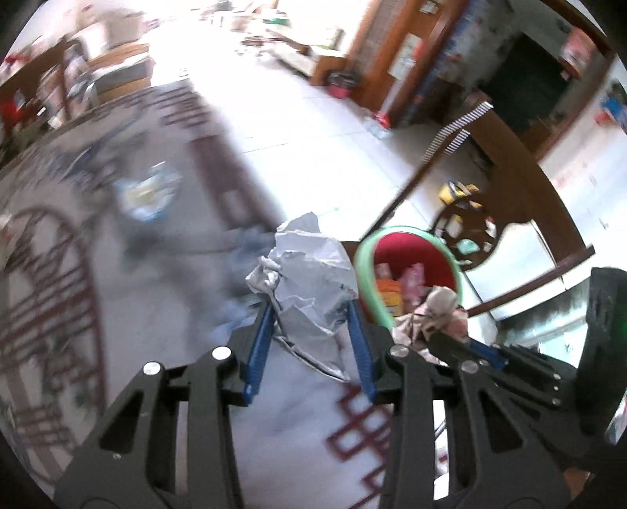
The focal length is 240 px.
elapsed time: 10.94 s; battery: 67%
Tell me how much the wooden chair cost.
Can't tell from the photo.

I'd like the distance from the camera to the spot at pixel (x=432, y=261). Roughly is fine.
around 0.49 m

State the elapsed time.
The elapsed time is 10.94 s.

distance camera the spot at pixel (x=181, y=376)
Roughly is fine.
around 0.07 m

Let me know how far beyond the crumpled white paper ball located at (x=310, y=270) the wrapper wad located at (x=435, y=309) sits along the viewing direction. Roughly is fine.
around 0.03 m

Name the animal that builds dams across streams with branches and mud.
The beaver.

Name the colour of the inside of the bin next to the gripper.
Red.

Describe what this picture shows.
A black gripper holds a crumpled piece of white paper near a small bin of trash, with a patterned table, a wooden chair and a bright tiled room around it.

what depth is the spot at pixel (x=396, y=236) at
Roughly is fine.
around 0.47 m

